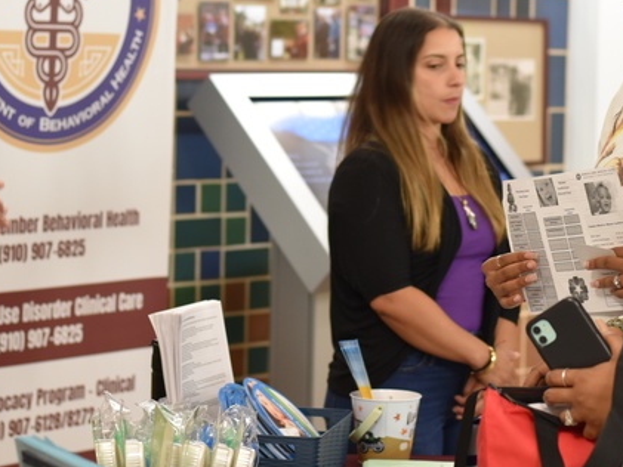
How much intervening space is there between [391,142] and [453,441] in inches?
26.1

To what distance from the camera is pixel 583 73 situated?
573 cm

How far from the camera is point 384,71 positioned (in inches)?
140

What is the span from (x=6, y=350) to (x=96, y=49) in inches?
30.9

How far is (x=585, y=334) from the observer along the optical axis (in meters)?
1.78

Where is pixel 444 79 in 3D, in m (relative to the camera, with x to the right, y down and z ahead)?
(0.30, -0.35, 3.54)

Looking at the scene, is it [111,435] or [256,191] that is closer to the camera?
[111,435]

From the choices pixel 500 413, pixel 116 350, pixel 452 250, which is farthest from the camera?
pixel 116 350

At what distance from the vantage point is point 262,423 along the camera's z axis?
243cm

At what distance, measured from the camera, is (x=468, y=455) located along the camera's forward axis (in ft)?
6.85

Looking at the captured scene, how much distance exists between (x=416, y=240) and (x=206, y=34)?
1.71 meters

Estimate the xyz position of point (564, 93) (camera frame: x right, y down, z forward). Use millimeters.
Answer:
(938, -518, 5815)

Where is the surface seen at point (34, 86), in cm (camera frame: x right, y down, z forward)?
(-68, -36, 390)

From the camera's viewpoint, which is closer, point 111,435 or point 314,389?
point 111,435

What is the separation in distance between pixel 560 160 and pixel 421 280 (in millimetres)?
2536

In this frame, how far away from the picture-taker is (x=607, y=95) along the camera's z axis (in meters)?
5.65

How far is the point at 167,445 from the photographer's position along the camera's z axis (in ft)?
6.72

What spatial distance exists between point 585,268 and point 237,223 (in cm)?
276

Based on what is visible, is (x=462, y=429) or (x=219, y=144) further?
(x=219, y=144)

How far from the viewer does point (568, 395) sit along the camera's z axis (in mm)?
1780

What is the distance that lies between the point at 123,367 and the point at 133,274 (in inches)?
9.7

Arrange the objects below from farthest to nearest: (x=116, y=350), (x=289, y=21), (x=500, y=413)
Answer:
(x=289, y=21), (x=116, y=350), (x=500, y=413)

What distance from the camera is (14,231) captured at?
3.88 m
